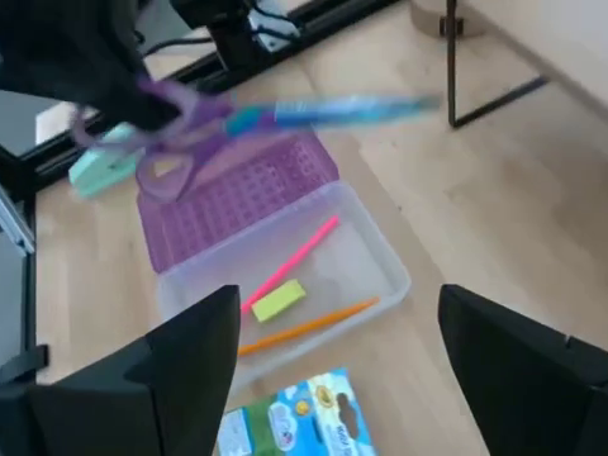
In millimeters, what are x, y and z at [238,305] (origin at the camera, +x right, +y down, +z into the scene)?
(-16, 19, 101)

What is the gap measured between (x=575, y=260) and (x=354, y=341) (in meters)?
0.20

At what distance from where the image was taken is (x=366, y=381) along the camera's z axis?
13.20 inches

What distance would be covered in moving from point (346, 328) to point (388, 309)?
4.0cm

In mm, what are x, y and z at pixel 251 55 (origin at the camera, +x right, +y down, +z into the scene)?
(-72, -235, 557)

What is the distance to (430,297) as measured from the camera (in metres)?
0.36

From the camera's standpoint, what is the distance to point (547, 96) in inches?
16.79

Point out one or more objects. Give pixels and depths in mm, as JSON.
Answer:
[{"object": "orange pencil", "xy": [307, 326], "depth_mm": 365}, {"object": "pink pencil", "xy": [297, 259], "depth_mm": 405}]

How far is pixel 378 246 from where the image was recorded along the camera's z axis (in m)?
0.38

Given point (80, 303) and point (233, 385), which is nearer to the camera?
point (233, 385)

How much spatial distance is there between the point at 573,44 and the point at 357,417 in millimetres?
294

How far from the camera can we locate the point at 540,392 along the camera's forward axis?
0.07 m

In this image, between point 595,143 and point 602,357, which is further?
point 595,143

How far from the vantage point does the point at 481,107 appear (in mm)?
443

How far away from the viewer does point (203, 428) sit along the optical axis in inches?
3.10

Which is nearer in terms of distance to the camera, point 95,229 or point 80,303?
point 80,303

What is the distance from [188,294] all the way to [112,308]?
0.316 ft

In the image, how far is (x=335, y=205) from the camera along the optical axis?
0.42 meters
